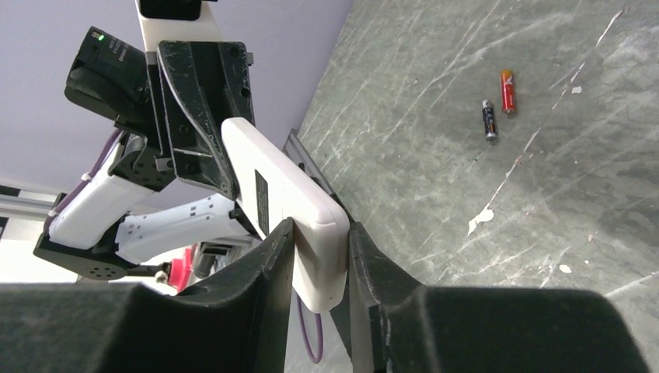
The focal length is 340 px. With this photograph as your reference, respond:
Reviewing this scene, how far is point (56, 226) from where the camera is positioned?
1.415 ft

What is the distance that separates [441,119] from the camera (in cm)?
39.1

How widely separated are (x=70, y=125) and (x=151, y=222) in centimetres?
32.3

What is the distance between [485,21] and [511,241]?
0.241m

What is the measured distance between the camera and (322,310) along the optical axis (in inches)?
5.72

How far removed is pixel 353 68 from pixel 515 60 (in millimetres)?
324

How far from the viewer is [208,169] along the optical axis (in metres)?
0.244

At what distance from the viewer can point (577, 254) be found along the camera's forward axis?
24.4 cm

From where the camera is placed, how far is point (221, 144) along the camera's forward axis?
0.722 ft

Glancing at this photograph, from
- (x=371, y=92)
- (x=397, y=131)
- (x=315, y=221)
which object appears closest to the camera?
(x=315, y=221)

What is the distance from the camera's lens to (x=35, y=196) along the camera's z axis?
2.258ft

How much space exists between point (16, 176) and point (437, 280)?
0.804m

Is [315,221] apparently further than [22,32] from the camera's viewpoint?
No

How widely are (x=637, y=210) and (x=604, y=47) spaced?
0.130 m

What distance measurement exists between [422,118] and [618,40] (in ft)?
0.657

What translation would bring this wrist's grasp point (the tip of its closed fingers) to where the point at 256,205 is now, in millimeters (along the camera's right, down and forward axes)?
(-39, -7, 43)

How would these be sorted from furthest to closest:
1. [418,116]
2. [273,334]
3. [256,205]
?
[418,116]
[256,205]
[273,334]

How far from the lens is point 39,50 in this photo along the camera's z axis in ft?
1.846

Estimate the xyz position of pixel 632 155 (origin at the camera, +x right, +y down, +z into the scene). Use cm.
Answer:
(20.4, -2.0, 22.9)

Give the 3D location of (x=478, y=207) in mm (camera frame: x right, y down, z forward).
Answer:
(137, 22, 323)

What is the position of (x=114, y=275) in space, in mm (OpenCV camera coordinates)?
(-332, 136, 502)

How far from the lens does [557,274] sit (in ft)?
0.827

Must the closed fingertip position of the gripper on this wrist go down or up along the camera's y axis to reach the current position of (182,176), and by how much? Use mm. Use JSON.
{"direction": "up", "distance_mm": 25}

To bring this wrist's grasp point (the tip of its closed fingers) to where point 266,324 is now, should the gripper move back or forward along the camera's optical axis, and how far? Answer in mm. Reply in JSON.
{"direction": "back", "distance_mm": 69}

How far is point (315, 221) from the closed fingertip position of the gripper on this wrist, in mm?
21

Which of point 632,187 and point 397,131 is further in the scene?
point 397,131

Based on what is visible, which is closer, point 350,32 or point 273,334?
point 273,334
